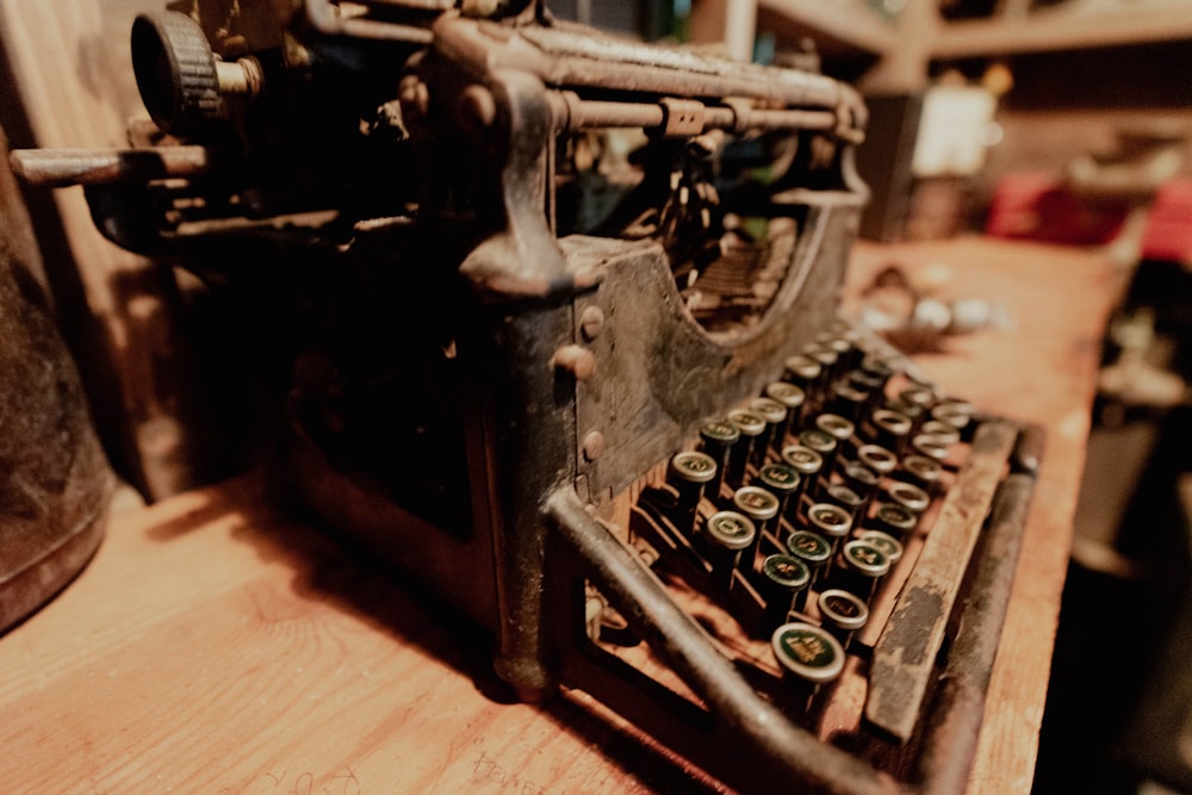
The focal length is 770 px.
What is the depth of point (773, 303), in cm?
32.2
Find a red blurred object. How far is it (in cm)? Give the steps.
Location: (1051, 212)
Edges: (991, 204), (1124, 222)
Apparent span = sqrt((1124 - 991)^2 + (222 - 204)^2) = 134 px
True span ≈ 13.9 cm
Distance = focal length * true span / apparent span = 770 * 13.9 / 134 = 79.9 cm
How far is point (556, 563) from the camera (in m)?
0.208
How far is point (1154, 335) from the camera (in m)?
0.592
